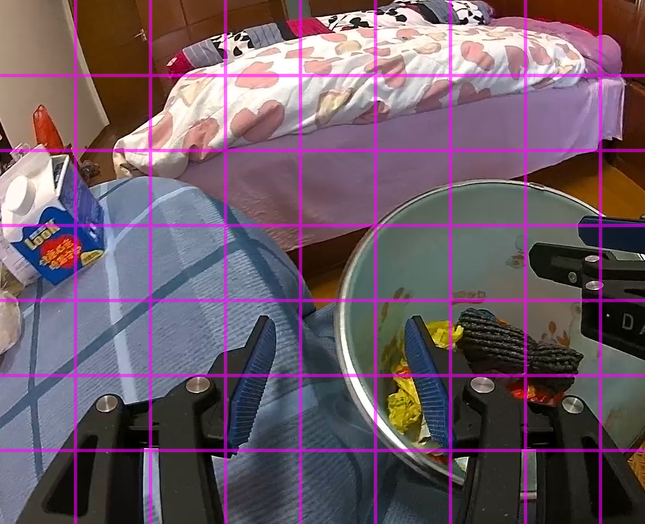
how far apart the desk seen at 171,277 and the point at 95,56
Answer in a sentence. In the real scene, the desk seen at 171,277 and the point at 95,56 are separated by 4035 millimeters, point to point.
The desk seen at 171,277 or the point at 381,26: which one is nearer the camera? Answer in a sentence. The nearer to the camera, of the desk seen at 171,277 and the point at 381,26, is the desk seen at 171,277.
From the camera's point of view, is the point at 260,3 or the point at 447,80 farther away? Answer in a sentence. When the point at 447,80 and the point at 260,3 are compared by camera distance, the farther is the point at 260,3.
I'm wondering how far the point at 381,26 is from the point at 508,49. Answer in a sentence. The vector from the point at 508,49 to the point at 381,26 has a length of 831 millimeters.
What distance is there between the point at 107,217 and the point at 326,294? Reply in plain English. Straight-line distance, the point at 107,217 to the point at 326,294: 670 millimeters.
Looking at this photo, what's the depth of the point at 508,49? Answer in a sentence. The estimated depth of the point at 508,49 from the camera is 654 millimeters.
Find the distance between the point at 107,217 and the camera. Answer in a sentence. The range from the camera to the point at 107,217 is 269 millimeters.
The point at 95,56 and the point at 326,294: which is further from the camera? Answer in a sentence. Checking the point at 95,56 against the point at 326,294, the farther from the camera turns out to be the point at 95,56.
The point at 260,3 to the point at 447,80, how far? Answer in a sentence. The vector from the point at 260,3 to the point at 447,80 has a length of 2715 millimeters.
